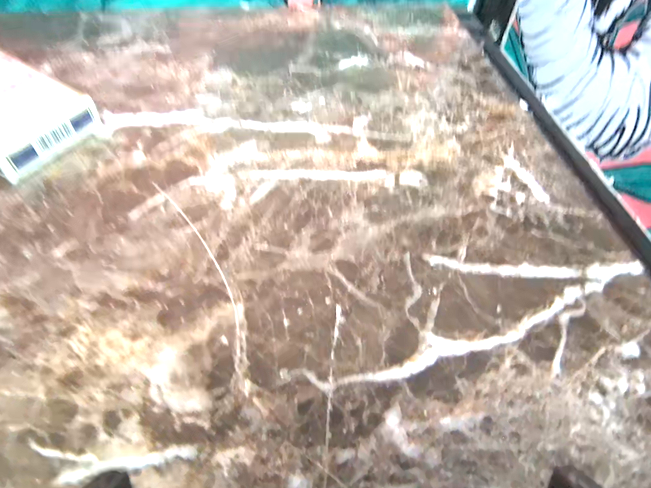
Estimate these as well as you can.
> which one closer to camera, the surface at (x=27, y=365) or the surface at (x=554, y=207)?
the surface at (x=27, y=365)
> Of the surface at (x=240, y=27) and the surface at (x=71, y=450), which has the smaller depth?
the surface at (x=71, y=450)
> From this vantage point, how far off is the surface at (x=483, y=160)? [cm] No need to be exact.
27 centimeters
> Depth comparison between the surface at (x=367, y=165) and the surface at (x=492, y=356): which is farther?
the surface at (x=367, y=165)
